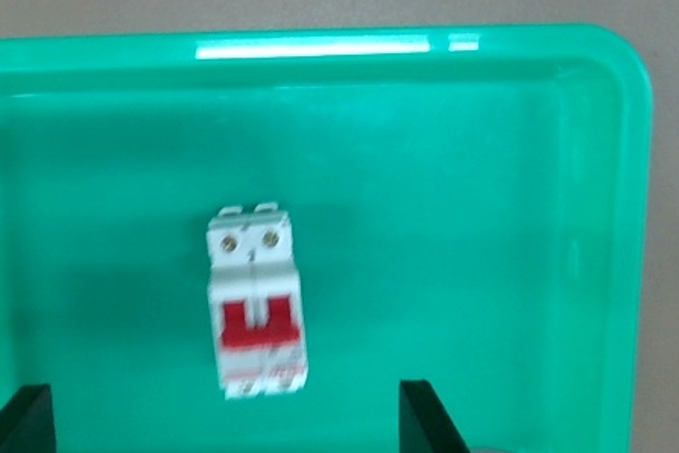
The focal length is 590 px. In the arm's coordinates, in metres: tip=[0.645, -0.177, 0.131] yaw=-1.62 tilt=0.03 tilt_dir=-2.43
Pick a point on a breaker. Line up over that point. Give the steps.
Breaker: pixel (255, 289)
Spot straight below the gripper: (233, 303)
Error right in the image ≈ 0.009 m
Error up in the image ≈ 0.005 m
Image right, in the arm's axes = (cos(yaw), sin(yaw)) = (cos(-1.62), sin(-1.62)) = (-0.049, -0.999)
Image up, in the arm's axes = (-sin(yaw), cos(yaw)) = (0.999, -0.049)
Move = error right · image right + error up · image up = 0.009 · (-0.049, -0.999) + 0.005 · (0.999, -0.049) = (0.005, -0.009) m
New position = tip + move = (0.645, -0.177) + (0.005, -0.009) = (0.650, -0.186) m
Length of the move = √(0.005² + (-0.009)²) = 0.010 m
Lined up before moving (within 0.02 m)? 0.010 < 0.02, so yes
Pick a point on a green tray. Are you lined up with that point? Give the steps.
Green tray: pixel (454, 169)
Spot straight below the gripper: (233, 303)
Error right in the image ≈ 0.109 m
Error up in the image ≈ 0.044 m
Image right, in the arm's axes = (cos(yaw), sin(yaw)) = (cos(-1.62), sin(-1.62)) = (-0.049, -0.999)
Image up, in the arm's axes = (-sin(yaw), cos(yaw)) = (0.999, -0.049)
Move = error right · image right + error up · image up = 0.109 · (-0.049, -0.999) + 0.044 · (0.999, -0.049) = (0.039, -0.111) m
New position = tip + move = (0.645, -0.177) + (0.039, -0.111) = (0.684, -0.288) m
Length of the move = √(0.039² + (-0.111)²) = 0.118 m
Lined up (within 0.02 m)? 0.118 ≥ 0.02, so no
